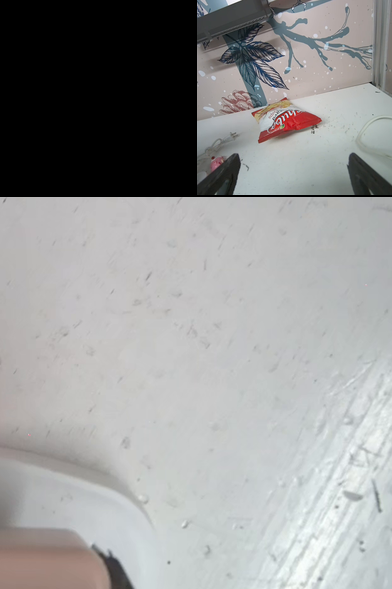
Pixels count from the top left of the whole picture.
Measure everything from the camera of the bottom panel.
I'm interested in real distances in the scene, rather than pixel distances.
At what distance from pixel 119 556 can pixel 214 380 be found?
0.247 ft

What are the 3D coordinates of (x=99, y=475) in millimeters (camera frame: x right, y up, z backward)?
(-39, -32, -176)

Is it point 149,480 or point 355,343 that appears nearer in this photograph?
point 149,480

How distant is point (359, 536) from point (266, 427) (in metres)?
0.049

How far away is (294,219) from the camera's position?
19.7 centimetres

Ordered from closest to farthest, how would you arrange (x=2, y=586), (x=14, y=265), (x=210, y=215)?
(x=2, y=586) < (x=14, y=265) < (x=210, y=215)

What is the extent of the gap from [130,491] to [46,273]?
0.091 metres

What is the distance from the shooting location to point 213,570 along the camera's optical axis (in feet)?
0.616

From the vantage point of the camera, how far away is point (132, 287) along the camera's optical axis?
179mm

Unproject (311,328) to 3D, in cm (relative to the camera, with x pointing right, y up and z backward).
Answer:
(4.3, 2.6, -19.8)

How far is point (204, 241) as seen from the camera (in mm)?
187

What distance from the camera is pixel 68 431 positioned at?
0.567 ft

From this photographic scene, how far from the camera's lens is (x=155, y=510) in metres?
0.182

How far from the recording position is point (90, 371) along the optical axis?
175 millimetres

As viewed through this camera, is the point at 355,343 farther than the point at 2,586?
Yes

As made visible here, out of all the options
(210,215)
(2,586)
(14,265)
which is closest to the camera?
(2,586)

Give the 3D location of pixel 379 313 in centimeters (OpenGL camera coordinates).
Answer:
(6.7, 3.1, -20.5)

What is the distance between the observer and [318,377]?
198mm

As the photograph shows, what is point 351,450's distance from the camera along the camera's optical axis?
0.660ft

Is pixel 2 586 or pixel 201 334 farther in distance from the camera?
pixel 201 334

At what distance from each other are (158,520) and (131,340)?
68 millimetres

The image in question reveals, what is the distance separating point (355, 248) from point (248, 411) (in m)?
0.077

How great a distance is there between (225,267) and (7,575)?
14.9 centimetres
